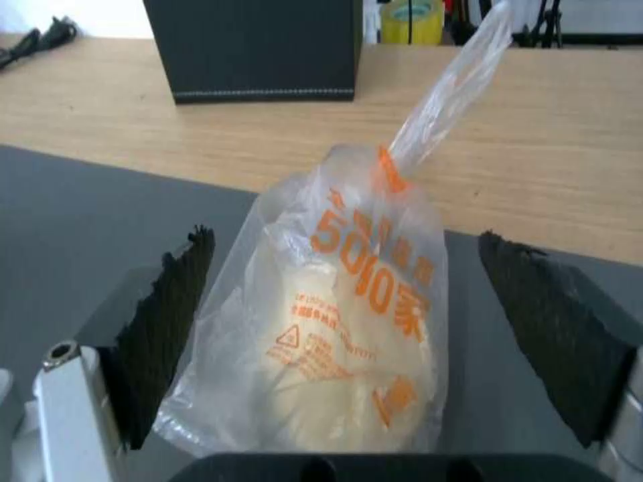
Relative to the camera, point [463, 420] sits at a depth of 14.0 centimeters.
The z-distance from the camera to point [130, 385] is 7.3 centimeters.
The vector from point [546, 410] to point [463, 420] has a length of 3.7 centimeters.
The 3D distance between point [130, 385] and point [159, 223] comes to 16.0 centimeters.
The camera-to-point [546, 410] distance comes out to 14.2 centimeters.
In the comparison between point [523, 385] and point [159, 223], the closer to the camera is point [523, 385].
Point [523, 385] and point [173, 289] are 15.0 centimeters apart.
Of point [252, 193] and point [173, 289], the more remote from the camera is point [252, 193].
